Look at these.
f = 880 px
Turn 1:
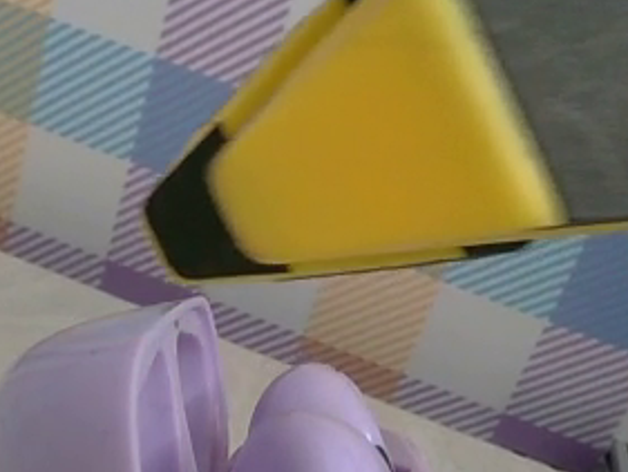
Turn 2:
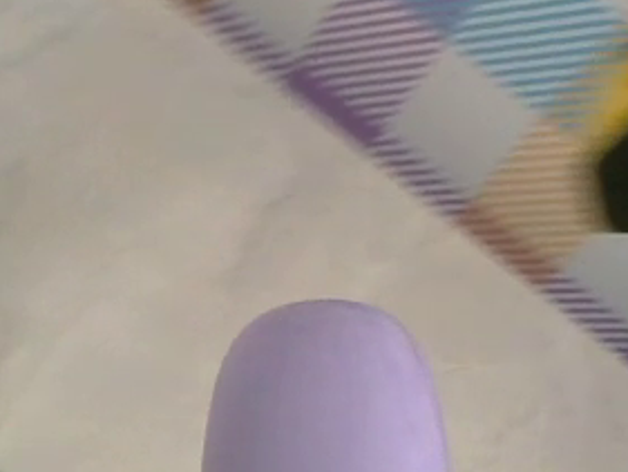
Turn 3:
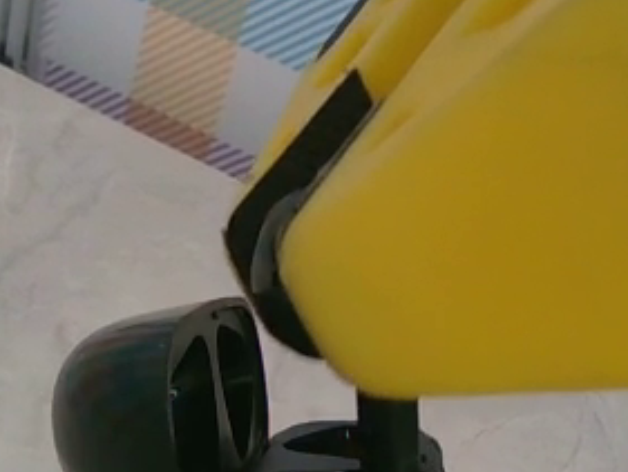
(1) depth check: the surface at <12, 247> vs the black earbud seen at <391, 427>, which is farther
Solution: surface at <12, 247>
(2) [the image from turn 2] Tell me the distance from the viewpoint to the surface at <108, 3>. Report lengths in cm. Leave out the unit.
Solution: 59.6
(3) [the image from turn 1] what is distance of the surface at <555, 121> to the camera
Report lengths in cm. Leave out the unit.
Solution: 10.3
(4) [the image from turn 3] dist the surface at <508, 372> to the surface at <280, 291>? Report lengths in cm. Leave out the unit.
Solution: 2.4
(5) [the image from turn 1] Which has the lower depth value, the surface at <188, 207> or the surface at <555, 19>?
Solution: surface at <555, 19>
